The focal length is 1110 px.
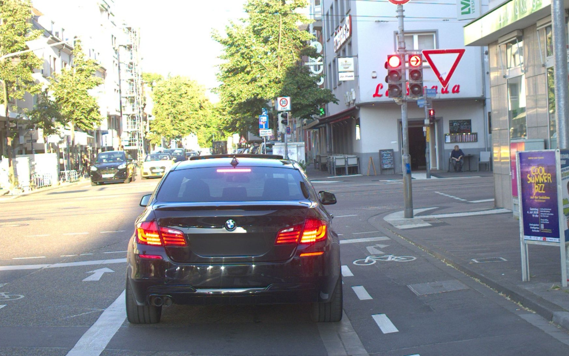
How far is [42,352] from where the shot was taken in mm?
8623

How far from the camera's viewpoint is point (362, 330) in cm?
948

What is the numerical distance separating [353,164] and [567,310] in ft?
139

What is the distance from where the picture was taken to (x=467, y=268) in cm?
1282

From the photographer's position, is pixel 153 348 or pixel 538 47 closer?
pixel 153 348

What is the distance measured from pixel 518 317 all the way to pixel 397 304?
5.31ft

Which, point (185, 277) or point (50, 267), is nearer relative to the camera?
point (185, 277)

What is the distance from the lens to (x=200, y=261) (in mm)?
8878

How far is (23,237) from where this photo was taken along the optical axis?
20.2 metres

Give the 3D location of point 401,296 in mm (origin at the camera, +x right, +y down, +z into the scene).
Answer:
(1187, 1200, 11300)

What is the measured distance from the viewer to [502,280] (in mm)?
11253

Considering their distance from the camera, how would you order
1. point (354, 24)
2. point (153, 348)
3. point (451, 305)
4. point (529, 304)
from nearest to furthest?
point (153, 348) → point (529, 304) → point (451, 305) → point (354, 24)

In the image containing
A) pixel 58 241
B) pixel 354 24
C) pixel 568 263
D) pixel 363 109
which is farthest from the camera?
pixel 354 24

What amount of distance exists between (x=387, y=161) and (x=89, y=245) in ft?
108

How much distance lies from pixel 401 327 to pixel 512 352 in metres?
1.66

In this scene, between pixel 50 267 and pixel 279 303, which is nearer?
pixel 279 303

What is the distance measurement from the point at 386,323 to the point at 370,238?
25.7ft

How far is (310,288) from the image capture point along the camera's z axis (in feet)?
28.8

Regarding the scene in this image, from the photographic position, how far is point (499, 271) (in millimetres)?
12062

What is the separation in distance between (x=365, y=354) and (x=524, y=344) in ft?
3.98

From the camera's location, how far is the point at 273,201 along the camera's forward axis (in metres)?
8.90

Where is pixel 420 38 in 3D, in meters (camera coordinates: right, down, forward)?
(6.17, -6.32, 50.61)

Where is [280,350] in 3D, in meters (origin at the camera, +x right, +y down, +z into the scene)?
(-0.03, 1.33, 8.68)
